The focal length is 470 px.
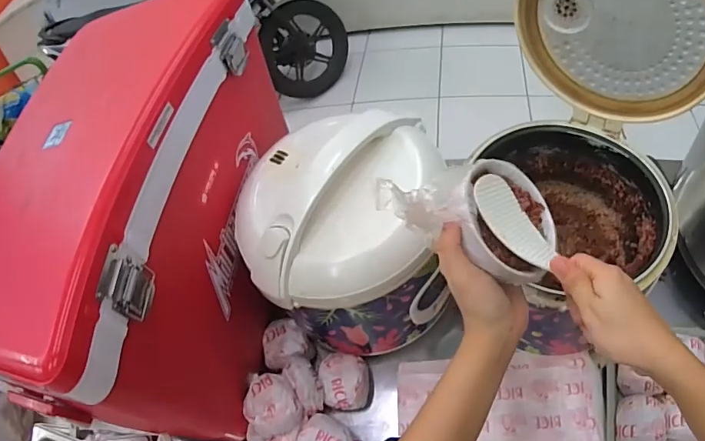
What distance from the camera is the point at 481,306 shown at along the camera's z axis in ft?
1.122

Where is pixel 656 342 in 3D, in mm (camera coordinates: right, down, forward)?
(201, 81, 262)

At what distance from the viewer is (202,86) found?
1.598ft

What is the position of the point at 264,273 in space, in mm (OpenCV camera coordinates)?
(-92, 52, 480)

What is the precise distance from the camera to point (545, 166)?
1.919 feet

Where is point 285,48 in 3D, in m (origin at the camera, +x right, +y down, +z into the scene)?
(-0.372, -0.824, 2.205)

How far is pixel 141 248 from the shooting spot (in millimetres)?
397

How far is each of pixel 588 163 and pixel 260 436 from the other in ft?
1.832

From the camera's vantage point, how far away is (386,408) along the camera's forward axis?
0.591 metres

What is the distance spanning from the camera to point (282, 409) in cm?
55.4

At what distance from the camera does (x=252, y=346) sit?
2.043 feet

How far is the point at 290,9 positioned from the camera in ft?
7.349

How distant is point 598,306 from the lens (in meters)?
0.293
